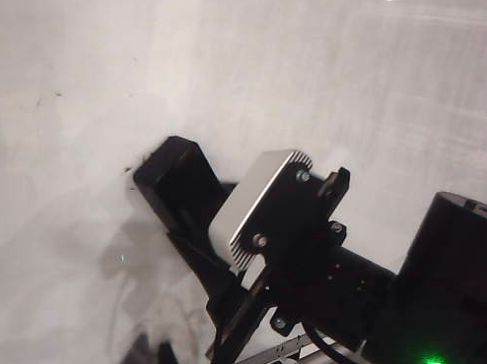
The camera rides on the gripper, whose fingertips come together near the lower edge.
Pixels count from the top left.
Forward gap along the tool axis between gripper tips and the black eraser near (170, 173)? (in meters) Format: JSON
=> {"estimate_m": 0.199}
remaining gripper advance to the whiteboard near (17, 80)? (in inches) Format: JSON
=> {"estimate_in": 7.1}
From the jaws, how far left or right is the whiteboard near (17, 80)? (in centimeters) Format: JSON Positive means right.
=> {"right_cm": -9.1}
